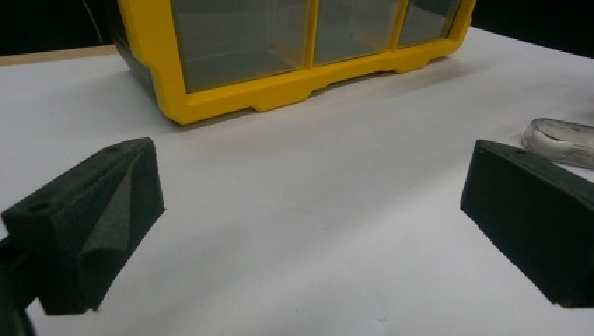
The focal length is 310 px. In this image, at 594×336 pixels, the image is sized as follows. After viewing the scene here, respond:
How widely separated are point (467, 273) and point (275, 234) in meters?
0.102

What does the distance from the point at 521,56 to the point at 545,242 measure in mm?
511

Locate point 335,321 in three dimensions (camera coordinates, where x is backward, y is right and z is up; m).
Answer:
(-0.133, 0.017, -0.067)

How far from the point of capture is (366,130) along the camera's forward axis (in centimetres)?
25.9

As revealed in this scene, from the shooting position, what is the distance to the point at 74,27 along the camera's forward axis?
1.069 m

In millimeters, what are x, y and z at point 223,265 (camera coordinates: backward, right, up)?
(-150, -36, -48)

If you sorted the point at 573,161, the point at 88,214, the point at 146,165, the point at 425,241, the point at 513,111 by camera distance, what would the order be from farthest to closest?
1. the point at 513,111
2. the point at 573,161
3. the point at 425,241
4. the point at 146,165
5. the point at 88,214

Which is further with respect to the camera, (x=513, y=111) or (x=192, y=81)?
(x=513, y=111)

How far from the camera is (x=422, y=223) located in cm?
18.2

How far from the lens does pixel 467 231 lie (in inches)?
7.04

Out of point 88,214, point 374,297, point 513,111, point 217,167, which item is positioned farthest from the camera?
point 513,111

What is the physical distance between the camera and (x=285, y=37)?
25.2cm

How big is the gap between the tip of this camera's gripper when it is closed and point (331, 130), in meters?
0.151

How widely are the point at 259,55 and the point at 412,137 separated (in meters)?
0.144

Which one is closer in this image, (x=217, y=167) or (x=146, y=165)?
(x=146, y=165)

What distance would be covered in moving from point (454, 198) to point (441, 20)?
0.907 feet

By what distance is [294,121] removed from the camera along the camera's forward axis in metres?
0.262

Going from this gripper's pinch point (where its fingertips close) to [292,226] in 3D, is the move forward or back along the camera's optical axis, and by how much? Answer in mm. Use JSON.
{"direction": "forward", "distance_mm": 65}

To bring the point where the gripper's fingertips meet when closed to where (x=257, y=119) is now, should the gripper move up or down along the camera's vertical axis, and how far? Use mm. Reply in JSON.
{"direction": "up", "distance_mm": 37}

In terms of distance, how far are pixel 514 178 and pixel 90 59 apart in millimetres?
402

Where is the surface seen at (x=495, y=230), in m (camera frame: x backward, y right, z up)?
(-0.079, 0.052, -0.016)

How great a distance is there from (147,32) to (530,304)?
0.830ft

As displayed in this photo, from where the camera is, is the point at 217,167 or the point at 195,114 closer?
the point at 217,167

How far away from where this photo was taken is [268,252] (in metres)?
0.158

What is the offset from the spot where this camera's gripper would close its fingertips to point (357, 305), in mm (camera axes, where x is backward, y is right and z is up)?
(-31, 23, -68)

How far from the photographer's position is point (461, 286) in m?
0.150

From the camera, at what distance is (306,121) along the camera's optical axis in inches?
10.38
